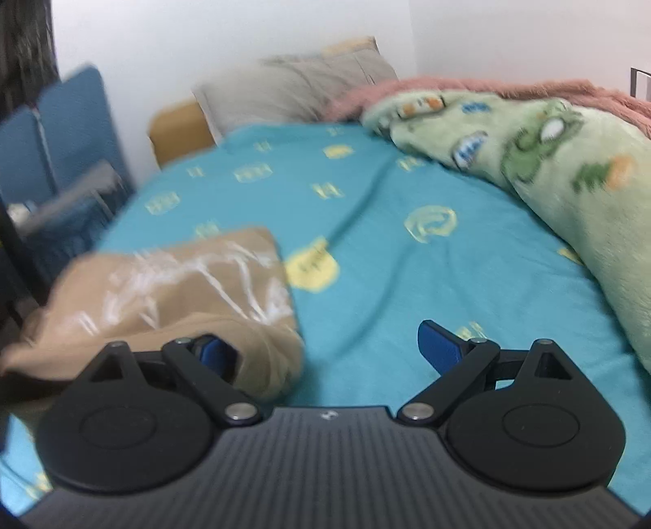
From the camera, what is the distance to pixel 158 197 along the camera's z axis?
0.586 m

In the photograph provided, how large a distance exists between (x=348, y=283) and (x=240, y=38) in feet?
3.458

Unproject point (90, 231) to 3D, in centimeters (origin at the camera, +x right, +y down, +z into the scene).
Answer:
(-74.3, -6.8, 71.9)

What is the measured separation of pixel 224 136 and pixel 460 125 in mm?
669

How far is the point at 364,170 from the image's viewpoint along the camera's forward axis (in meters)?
0.522

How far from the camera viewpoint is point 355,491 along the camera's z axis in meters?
0.036

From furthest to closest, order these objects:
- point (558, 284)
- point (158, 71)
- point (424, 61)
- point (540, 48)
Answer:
point (424, 61), point (158, 71), point (540, 48), point (558, 284)

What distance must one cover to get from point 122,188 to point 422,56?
1256 mm

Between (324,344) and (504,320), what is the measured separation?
0.156 meters

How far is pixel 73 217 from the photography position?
0.667m

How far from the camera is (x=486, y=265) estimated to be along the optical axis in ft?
0.941

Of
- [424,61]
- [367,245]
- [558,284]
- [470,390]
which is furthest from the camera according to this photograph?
[424,61]

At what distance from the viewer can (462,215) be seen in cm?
36.8

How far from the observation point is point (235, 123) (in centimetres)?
81.4

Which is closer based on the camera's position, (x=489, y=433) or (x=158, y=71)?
(x=489, y=433)

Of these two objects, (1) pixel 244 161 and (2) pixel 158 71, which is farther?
(2) pixel 158 71

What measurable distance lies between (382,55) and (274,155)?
73.4 centimetres

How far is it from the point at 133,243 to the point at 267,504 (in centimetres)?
52.0

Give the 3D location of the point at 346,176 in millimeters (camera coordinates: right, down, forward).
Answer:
(27, -132, 510)

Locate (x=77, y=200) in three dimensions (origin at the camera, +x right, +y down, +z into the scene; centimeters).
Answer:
(-79.2, -16.4, 68.8)

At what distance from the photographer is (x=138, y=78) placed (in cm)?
83.8

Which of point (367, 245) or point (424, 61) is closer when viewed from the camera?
point (367, 245)

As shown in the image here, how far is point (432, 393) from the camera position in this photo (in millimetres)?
63
